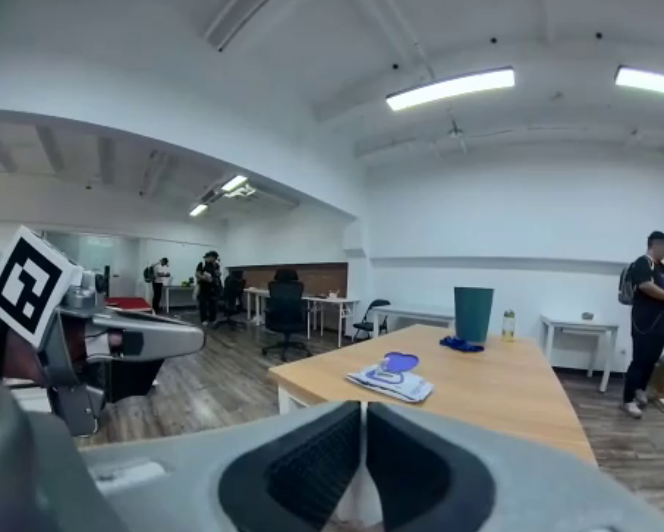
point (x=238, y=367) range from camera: 2.34 m
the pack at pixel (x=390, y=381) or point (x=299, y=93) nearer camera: the pack at pixel (x=390, y=381)
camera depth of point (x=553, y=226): 1.91 m
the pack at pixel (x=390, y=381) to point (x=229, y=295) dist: 4.22 m
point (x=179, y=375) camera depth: 1.93 m
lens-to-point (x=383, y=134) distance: 3.06 m
